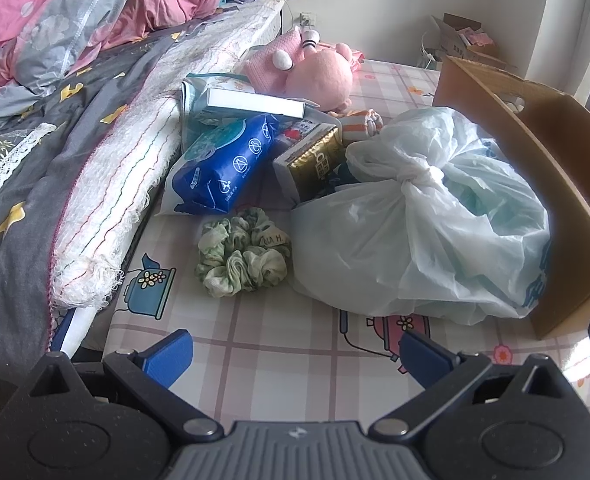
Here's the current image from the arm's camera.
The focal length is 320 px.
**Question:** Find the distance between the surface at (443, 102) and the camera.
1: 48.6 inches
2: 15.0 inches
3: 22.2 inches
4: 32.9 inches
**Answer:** 2

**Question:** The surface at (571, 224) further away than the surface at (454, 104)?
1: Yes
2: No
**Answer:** 2

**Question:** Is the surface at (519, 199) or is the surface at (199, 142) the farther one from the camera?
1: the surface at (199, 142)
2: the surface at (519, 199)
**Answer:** 1

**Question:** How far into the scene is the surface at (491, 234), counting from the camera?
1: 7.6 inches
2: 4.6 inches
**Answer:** 1

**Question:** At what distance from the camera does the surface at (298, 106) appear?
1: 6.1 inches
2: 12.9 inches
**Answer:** 2

